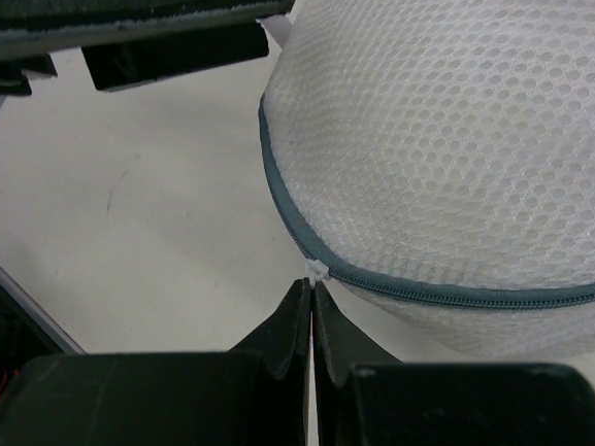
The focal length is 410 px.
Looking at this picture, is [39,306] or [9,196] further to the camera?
[9,196]

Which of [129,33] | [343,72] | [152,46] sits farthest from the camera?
[152,46]

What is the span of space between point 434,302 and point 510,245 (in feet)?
0.092

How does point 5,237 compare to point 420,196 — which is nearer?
point 420,196

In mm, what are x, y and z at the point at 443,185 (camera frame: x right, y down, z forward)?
(46, -12, 125)

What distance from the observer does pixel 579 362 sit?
0.204 m

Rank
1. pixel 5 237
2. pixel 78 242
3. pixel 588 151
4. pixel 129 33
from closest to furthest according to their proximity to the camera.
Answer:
pixel 129 33
pixel 588 151
pixel 78 242
pixel 5 237

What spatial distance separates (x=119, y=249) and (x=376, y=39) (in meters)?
0.307

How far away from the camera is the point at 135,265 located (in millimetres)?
354

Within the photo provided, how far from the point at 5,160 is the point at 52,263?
17.3cm

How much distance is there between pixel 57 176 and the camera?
1.425 ft

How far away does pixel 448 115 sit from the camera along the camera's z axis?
125 millimetres

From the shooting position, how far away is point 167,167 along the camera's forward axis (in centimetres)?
36.8

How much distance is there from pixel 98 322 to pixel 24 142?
0.854ft

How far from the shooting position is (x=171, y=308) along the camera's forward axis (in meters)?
0.326

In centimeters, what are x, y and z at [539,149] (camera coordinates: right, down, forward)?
(7.0, -2.1, 11.4)

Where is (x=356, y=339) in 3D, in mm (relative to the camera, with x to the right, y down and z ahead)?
(13, 26, 90)

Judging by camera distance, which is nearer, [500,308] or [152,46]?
[500,308]

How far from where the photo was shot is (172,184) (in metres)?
0.360

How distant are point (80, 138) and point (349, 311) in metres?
0.345

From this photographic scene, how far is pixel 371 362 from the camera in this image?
0.110 ft

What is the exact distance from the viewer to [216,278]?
1.033 ft

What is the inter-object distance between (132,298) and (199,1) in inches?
11.97
